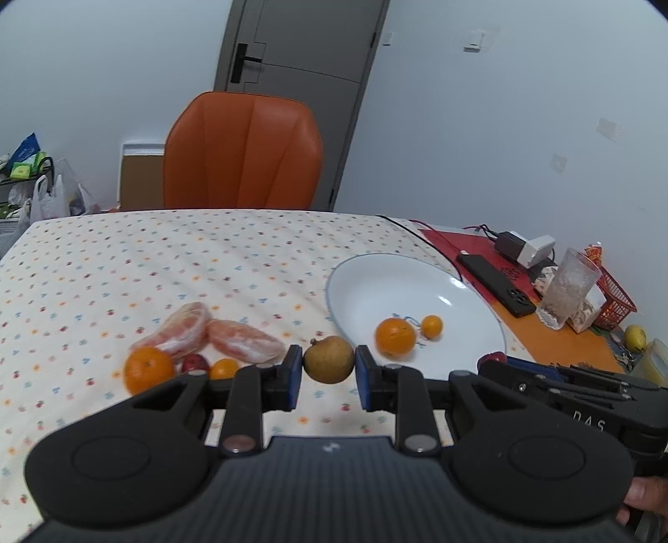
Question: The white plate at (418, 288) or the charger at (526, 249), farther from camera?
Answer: charger

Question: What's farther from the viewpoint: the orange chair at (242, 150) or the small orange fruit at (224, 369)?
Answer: orange chair

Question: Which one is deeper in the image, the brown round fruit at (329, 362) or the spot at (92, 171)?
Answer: spot at (92, 171)

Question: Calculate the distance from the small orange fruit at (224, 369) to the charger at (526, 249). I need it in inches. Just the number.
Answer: 23.6

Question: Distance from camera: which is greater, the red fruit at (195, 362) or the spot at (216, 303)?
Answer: spot at (216, 303)

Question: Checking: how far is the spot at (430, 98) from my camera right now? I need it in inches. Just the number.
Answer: 46.1

